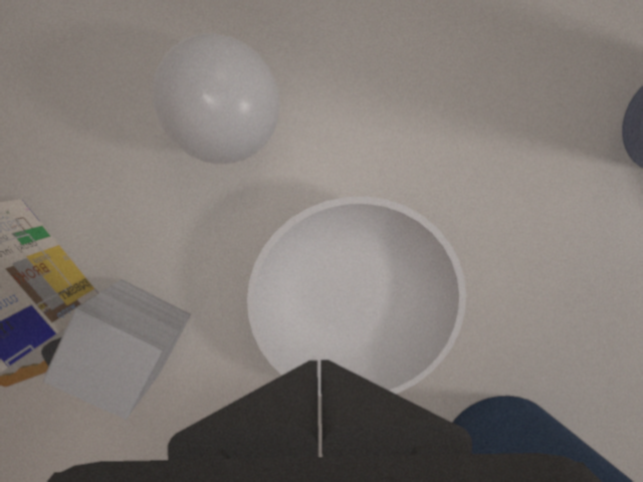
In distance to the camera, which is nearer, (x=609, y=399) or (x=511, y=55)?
(x=511, y=55)

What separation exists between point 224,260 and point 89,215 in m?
0.067

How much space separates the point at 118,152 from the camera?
174 mm

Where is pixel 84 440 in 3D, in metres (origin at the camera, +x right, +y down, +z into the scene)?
(-0.131, 0.110, 0.208)

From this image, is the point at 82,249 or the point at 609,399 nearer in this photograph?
the point at 82,249

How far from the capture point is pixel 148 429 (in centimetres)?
20.7

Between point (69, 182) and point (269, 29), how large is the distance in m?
0.116

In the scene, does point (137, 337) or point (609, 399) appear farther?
point (609, 399)

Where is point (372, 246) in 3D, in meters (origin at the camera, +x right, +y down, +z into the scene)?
(0.024, 0.003, 0.180)

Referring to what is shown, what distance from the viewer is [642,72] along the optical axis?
0.548 ft

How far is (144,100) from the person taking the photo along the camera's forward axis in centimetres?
16.9

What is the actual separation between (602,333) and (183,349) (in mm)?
218

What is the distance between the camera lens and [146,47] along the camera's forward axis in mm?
164

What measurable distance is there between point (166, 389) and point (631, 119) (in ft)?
0.852

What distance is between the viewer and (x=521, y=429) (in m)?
0.173

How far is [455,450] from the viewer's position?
0.219 ft

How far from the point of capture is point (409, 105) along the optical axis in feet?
0.557
